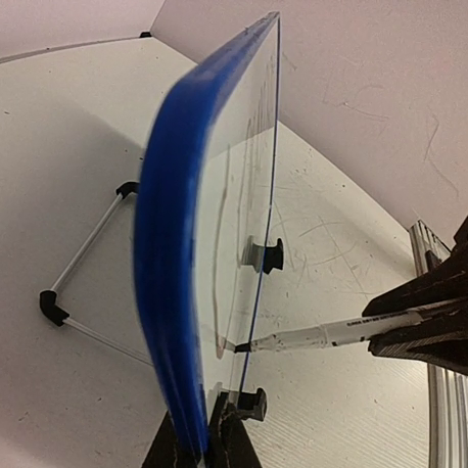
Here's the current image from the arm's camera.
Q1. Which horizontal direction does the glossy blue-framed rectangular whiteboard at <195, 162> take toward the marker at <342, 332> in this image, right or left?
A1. right

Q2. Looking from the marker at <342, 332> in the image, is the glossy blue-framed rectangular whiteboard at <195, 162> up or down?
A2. up

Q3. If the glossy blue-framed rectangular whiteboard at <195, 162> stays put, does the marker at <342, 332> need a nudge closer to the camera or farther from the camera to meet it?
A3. closer

